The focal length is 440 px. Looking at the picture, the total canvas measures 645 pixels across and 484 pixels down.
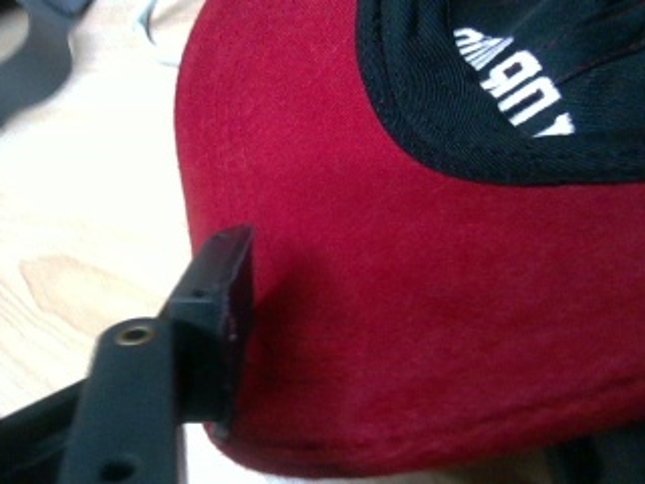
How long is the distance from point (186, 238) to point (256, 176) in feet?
0.112

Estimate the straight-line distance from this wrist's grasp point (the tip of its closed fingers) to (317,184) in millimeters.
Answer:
28

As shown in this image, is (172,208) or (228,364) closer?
(228,364)

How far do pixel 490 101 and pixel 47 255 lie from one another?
6.85 inches

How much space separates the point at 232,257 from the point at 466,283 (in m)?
0.047

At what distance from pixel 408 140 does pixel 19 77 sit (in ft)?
0.728

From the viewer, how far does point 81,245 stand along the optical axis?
17.1cm

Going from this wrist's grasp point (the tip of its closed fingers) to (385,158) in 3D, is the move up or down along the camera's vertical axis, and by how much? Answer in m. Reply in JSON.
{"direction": "up", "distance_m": 0.029}

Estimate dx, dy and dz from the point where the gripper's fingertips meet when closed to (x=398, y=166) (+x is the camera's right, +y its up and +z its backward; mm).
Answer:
(17, 26, -3)

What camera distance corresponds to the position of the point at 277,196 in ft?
0.435

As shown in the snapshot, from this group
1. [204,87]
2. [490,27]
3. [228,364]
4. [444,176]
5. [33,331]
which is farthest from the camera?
[204,87]

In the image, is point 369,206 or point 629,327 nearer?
point 629,327

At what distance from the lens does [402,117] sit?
0.126m

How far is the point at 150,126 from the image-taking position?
0.193 m

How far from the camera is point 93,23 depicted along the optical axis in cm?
27.0

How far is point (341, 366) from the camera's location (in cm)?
8.8

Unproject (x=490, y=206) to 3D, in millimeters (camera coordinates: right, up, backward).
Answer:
(36, 8, -96)

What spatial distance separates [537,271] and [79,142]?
0.687ft

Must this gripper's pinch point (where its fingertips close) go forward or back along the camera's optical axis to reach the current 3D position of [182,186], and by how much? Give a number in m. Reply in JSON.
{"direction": "forward", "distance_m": 0.050}

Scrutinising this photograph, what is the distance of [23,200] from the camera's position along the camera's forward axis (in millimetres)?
201

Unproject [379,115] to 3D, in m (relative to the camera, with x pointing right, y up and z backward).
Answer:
(0.017, 0.038, -0.132)

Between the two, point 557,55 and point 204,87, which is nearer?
point 557,55

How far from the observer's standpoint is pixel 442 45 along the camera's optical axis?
5.38 inches

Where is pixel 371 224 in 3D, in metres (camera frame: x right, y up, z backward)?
(0.012, 0.004, -0.107)

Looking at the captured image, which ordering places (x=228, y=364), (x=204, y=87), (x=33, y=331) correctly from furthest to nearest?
(x=204, y=87)
(x=33, y=331)
(x=228, y=364)

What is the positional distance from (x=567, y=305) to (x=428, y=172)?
44mm

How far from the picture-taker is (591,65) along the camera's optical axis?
10.3cm
